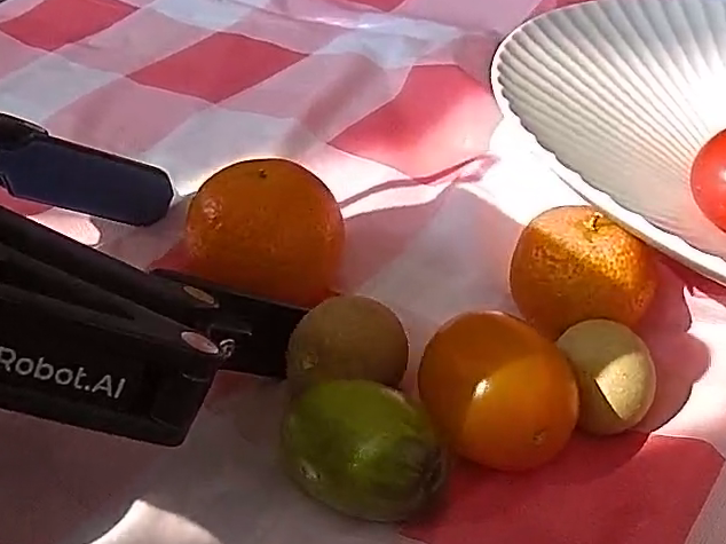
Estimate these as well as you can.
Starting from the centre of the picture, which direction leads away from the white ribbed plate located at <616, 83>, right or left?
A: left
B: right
A
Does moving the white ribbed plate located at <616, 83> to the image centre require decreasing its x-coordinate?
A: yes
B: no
A
